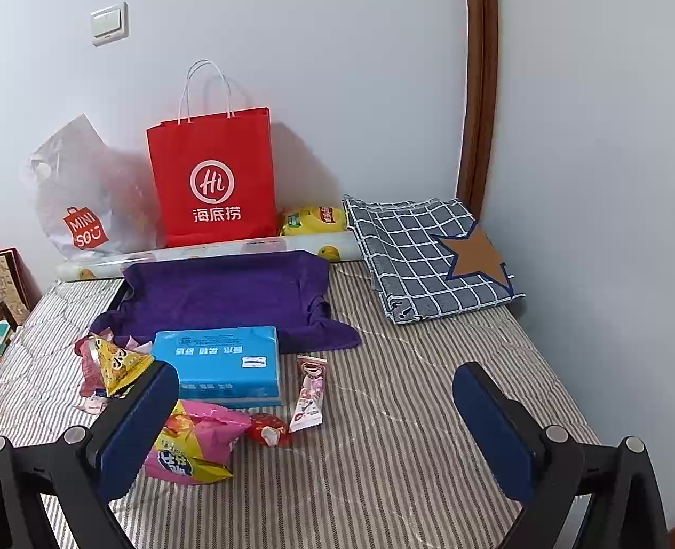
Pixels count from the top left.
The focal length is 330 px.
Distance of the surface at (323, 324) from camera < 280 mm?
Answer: No.
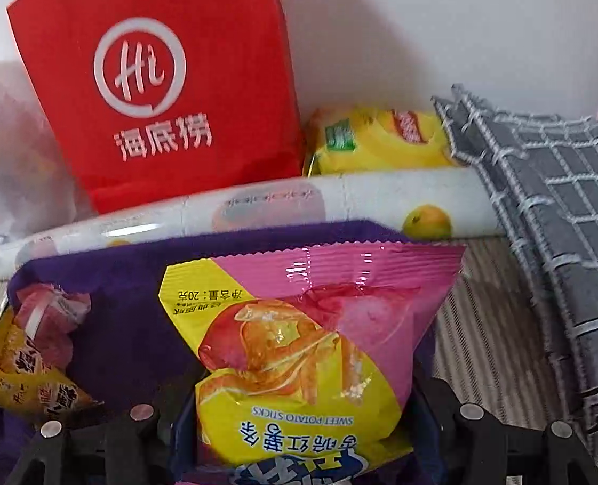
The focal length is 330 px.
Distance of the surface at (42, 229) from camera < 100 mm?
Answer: No.
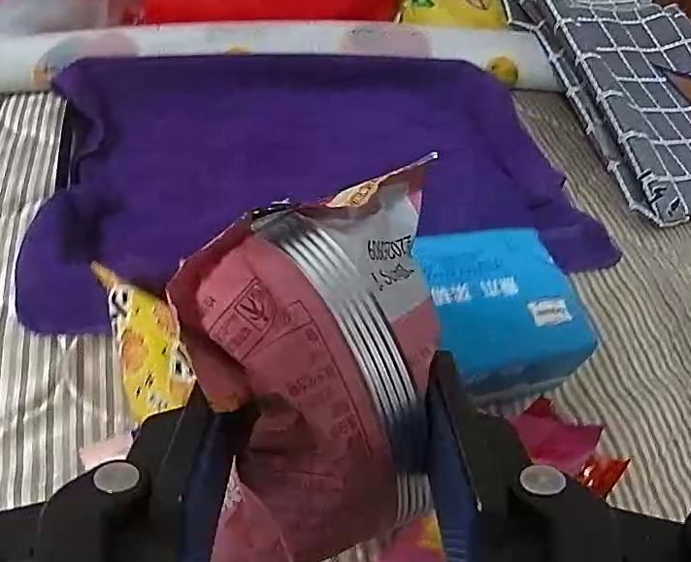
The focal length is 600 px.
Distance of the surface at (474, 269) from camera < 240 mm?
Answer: No.
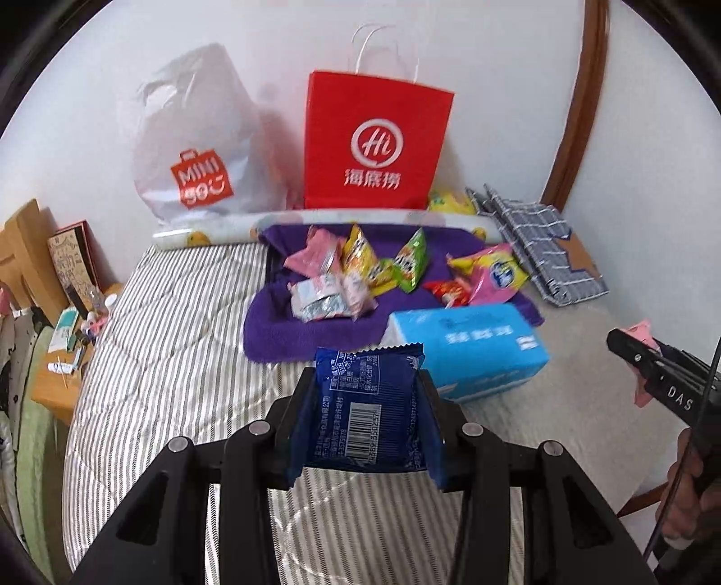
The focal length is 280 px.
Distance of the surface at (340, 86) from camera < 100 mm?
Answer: No.
